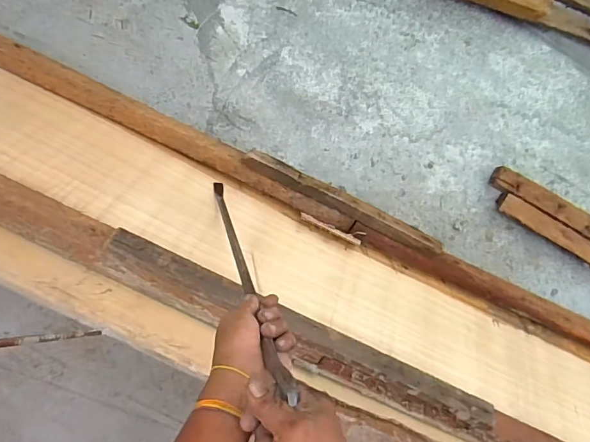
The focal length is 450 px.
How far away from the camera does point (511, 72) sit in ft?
4.00

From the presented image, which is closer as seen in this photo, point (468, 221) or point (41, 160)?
point (41, 160)

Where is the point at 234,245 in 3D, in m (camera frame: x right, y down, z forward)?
(-0.097, 0.040, 0.739)

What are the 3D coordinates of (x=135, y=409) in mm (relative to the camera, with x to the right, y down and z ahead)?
(-363, 432, 1056)

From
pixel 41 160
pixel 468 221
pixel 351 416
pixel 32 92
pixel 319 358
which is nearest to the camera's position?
pixel 351 416

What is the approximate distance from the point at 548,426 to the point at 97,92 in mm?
1230

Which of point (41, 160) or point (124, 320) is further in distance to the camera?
point (41, 160)

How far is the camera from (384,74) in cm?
117.5

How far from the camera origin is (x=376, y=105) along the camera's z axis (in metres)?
1.17

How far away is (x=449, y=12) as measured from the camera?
121.1cm

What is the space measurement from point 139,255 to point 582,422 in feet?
3.29

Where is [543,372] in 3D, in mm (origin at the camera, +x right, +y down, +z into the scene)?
(587, 358, 1026)

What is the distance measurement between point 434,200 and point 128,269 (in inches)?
30.14

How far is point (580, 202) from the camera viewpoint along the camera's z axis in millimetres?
1210

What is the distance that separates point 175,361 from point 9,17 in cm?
93.5

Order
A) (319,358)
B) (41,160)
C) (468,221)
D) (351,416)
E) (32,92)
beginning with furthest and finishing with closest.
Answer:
(468,221)
(32,92)
(41,160)
(319,358)
(351,416)

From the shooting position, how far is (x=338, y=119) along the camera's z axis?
45.55 inches

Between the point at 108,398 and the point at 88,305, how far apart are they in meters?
0.43

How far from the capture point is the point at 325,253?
3.397 ft

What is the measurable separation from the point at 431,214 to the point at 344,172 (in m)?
0.26

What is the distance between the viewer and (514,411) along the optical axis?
3.067 feet

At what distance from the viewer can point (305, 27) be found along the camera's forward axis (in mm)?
1166

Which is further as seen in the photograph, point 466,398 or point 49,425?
point 49,425
